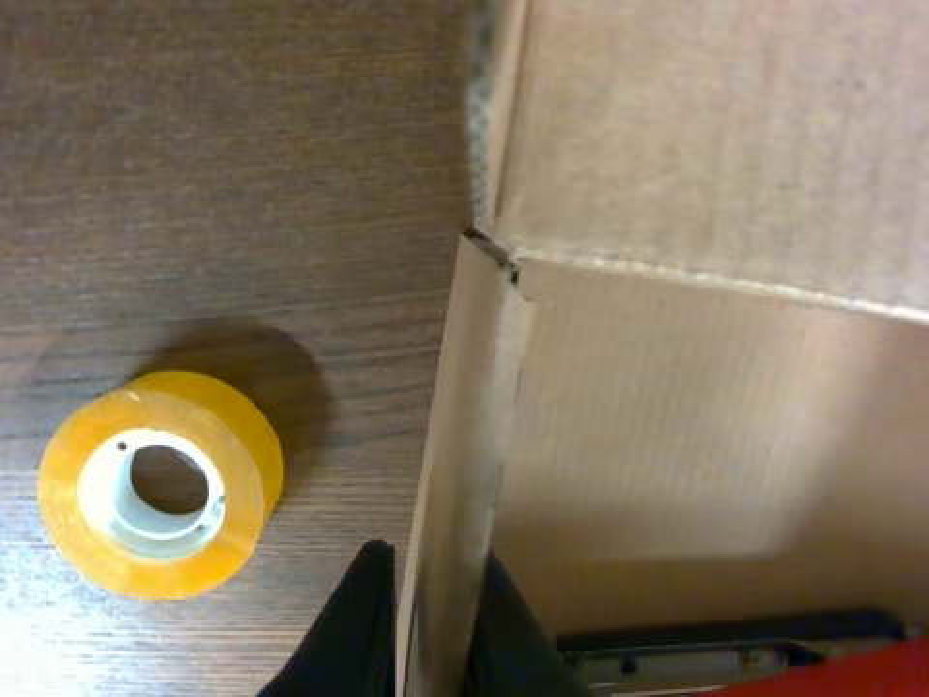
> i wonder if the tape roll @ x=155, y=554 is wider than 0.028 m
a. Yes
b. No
a
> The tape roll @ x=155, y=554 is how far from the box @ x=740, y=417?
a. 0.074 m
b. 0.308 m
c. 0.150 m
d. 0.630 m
c
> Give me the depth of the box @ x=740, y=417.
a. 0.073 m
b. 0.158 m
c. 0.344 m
b
